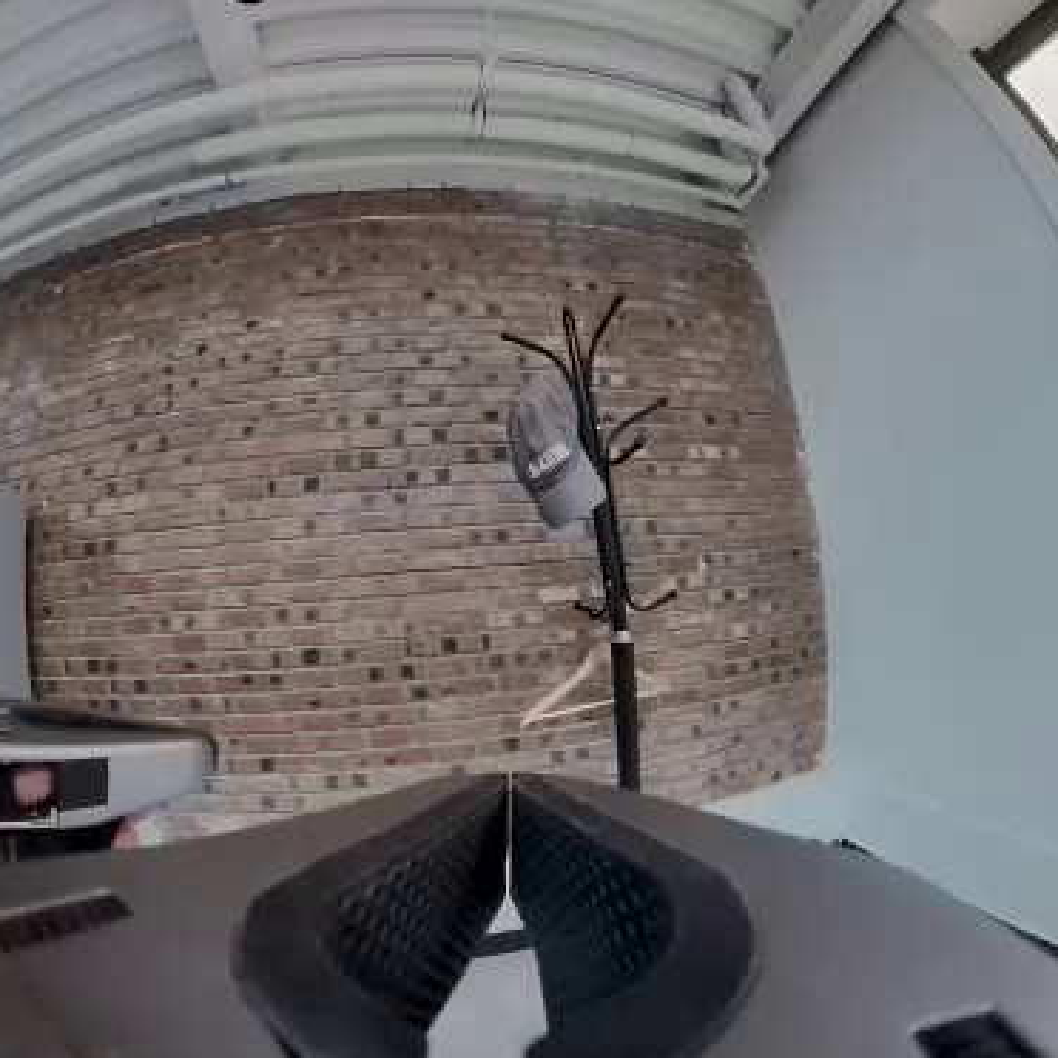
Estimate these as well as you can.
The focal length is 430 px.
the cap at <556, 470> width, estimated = 12.9 centimetres
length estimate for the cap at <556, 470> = 26.0 centimetres
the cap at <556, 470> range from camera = 74.8 centimetres
